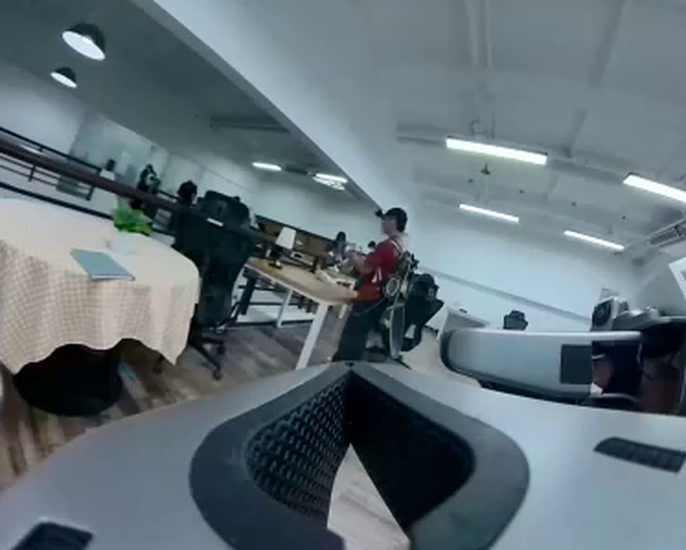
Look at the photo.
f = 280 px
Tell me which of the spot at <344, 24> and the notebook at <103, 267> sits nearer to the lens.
the notebook at <103, 267>

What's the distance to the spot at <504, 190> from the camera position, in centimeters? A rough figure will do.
approximately 496 centimeters

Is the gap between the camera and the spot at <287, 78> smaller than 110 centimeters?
nope

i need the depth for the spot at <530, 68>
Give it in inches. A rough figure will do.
approximately 87 inches

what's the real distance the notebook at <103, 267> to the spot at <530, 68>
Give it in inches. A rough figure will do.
approximately 155 inches

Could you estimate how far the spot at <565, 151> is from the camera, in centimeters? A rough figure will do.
approximately 321 centimeters

